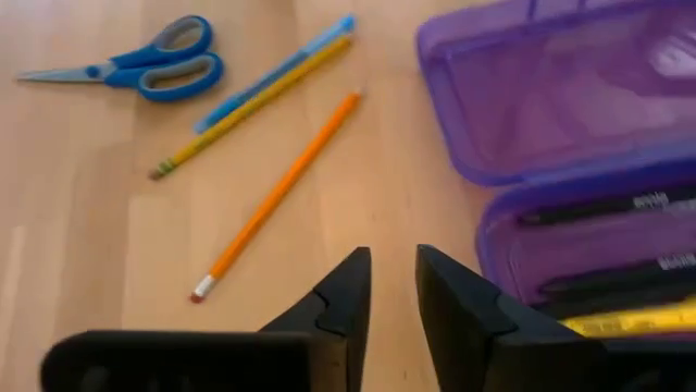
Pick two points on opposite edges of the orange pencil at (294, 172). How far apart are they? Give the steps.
Actual size ~ 18.3 cm
Edge pixels: (193, 302), (358, 91)
Size in the image = sqrt((358 - 193)**2 + (302 - 91)**2) = 268 px
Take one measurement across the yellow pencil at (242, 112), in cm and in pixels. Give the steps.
Actual size ~ 18.7 cm
Edge pixels: (150, 178), (351, 36)
Size in the image = sqrt((351 - 150)**2 + (178 - 36)**2) = 246 px
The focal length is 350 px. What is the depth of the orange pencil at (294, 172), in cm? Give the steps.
Depth = focal length * actual size / size in the image = 350 * 18.3 / 268 = 23.9 cm
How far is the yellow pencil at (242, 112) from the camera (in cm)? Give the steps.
Depth = focal length * actual size / size in the image = 350 * 18.7 / 246 = 26.6 cm
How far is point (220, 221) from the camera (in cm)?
24.5
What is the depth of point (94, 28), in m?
0.319
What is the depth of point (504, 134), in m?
0.236
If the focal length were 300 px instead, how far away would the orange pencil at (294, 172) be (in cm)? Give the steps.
Depth = focal length * actual size / size in the image = 300 * 18.3 / 268 = 20.5 cm
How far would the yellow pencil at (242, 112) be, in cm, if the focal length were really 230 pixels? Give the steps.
Depth = focal length * actual size / size in the image = 230 * 18.7 / 246 = 17.5 cm
